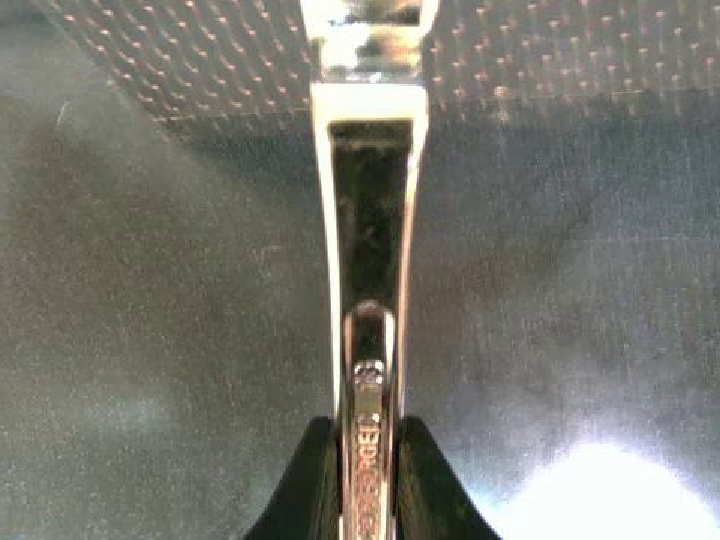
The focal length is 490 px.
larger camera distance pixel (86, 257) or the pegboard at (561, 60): pixel (86, 257)
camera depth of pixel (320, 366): 32 centimeters
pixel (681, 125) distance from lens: 31 centimeters
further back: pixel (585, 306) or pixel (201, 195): pixel (201, 195)
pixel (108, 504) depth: 32 centimeters
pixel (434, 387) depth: 30 centimeters
